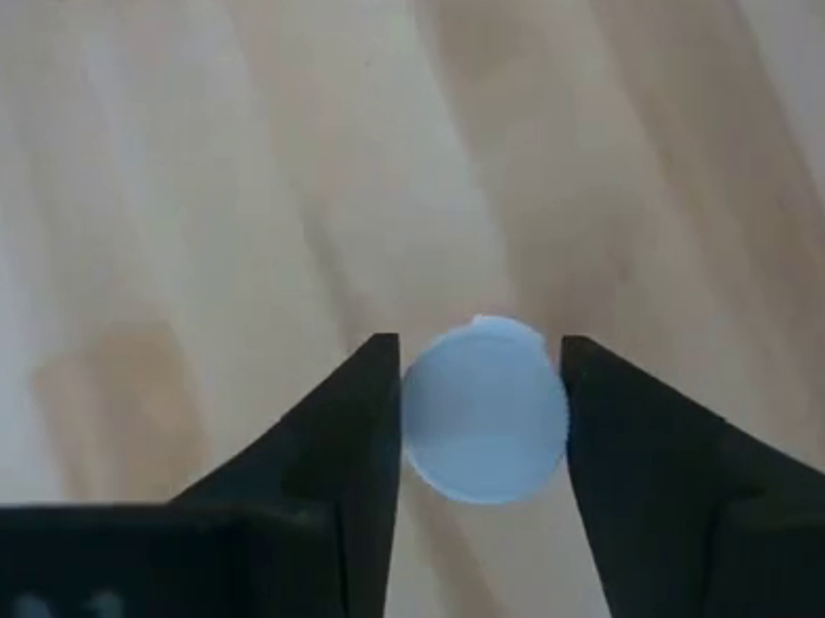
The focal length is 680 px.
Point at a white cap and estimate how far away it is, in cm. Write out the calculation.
Location: (482, 388)
Endpoints: (485, 317), (485, 503)
Span in pixels = 503 - 317 = 186 px
True span ≈ 2.9 cm
Distance from the camera = focal length × true span / span in pixels = 680 × 2.9 / 186 = 10.6 cm
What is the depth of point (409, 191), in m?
0.176
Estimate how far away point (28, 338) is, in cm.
18.2
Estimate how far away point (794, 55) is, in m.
0.170
